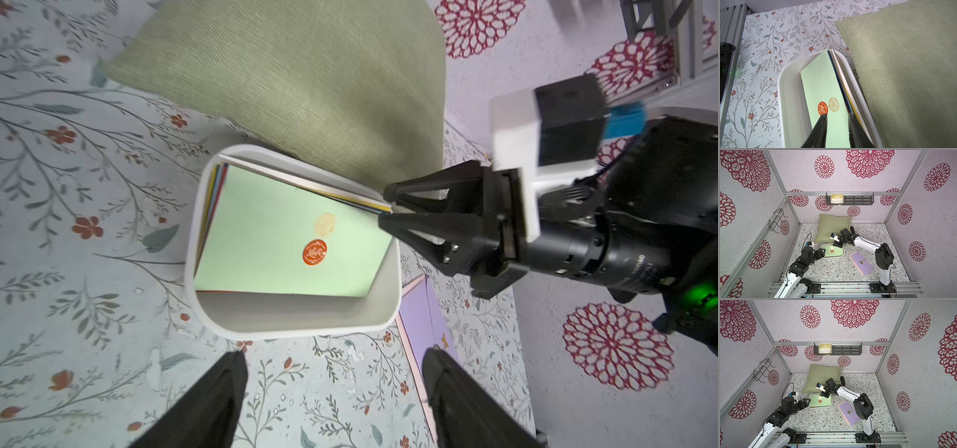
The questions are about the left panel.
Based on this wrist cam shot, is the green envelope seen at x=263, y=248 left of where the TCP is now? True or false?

True.

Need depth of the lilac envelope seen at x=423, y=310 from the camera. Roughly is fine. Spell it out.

Seventeen inches.

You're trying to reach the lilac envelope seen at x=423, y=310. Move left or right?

Right.

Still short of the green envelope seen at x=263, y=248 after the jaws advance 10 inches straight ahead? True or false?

False.

